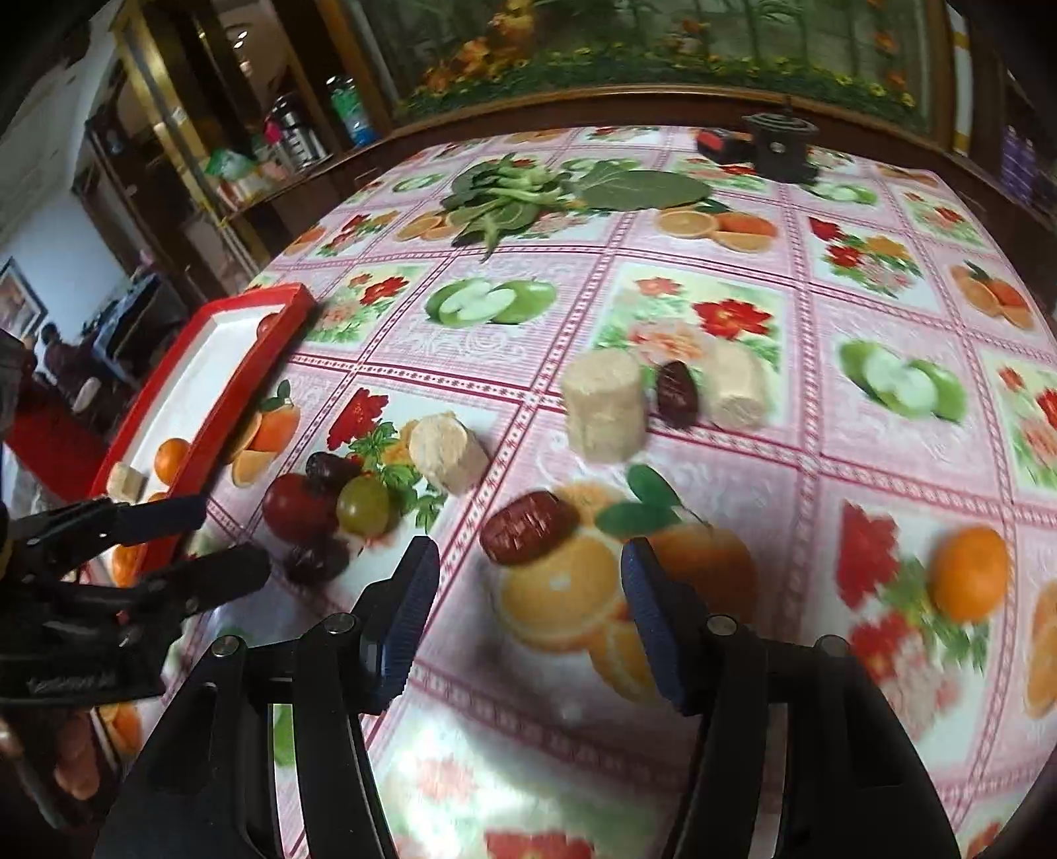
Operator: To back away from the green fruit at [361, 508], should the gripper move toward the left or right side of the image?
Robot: Right.
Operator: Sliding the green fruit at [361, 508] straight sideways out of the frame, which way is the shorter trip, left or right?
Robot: Left.
